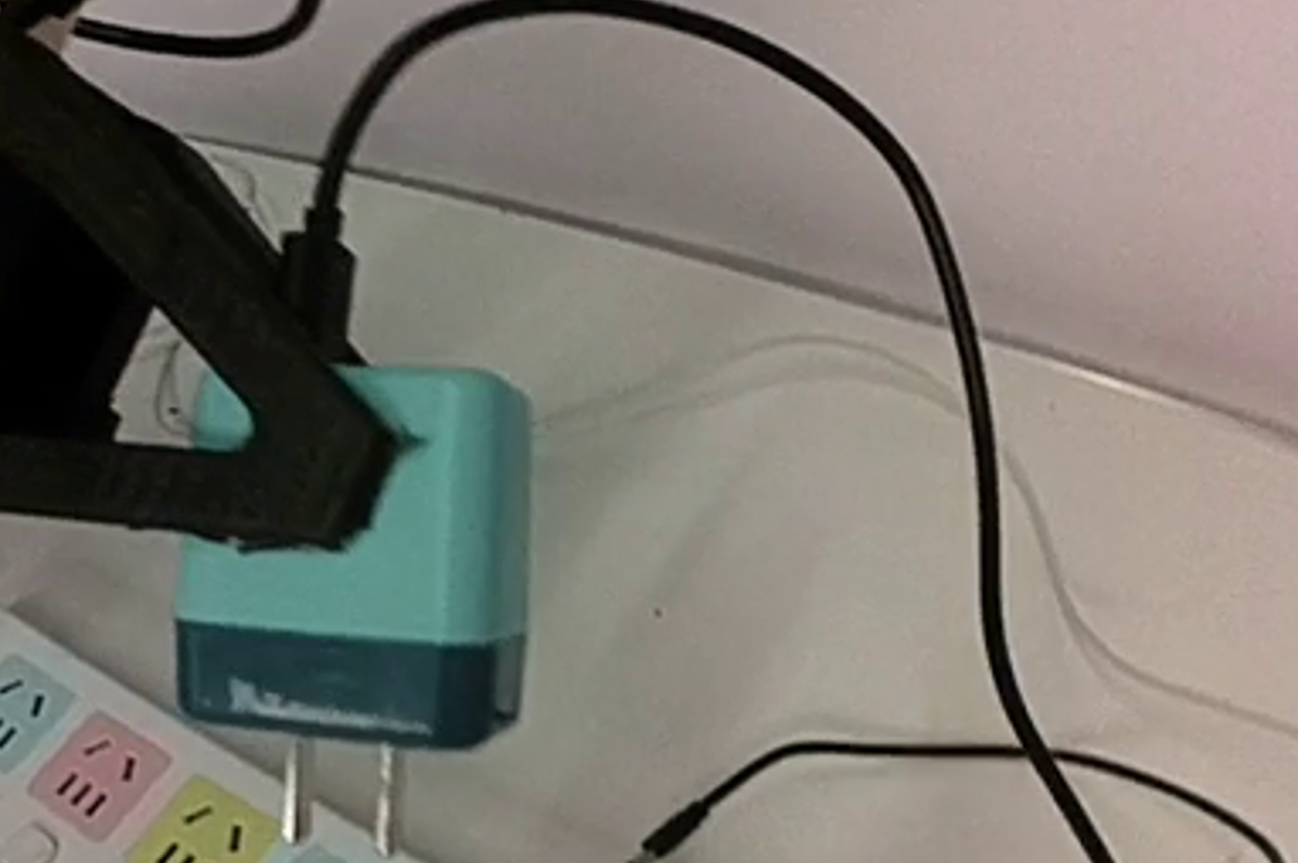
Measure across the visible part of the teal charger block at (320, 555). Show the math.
Actual size ≈ 4.2 cm
Edges: (186, 552), (529, 560)
Size in the image = √((529 - 186)² + (560 - 552)²) = 343 px
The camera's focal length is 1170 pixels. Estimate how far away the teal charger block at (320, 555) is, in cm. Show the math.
Distance = focal length × actual size / size in the image = 1170 × 4.2 / 343 = 14.3 cm
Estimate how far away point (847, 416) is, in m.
0.425
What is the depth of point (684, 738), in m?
0.337
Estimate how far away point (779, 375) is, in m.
0.447
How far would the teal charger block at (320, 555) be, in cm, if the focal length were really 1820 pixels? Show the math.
Distance = focal length × actual size / size in the image = 1820 × 4.2 / 343 = 22.3 cm
